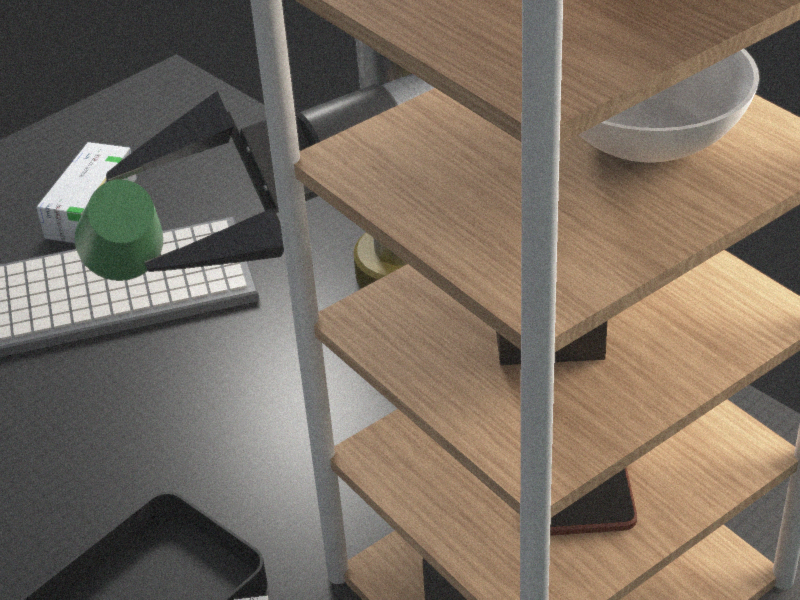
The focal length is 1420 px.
The box @ 77,189 and the cup @ 118,231: which one is nearer to the camera?

the cup

Determine whether the point at 376,110 is located at a distance greater than 160 cm from the camera.

no

What is the distance between the camera and the point at 383,18? A rough figure will do.

73 cm

How far apart, point to point, are the cup @ 118,231 and the box @ 77,189? A rough figure will do.

44 cm

